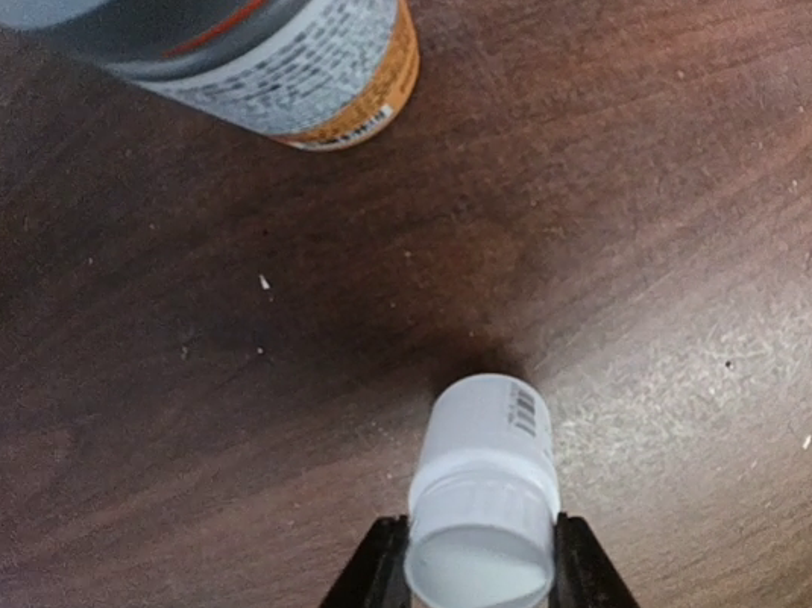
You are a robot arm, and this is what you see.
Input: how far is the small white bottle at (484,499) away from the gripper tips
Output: Around 0.016 m, I'd say.
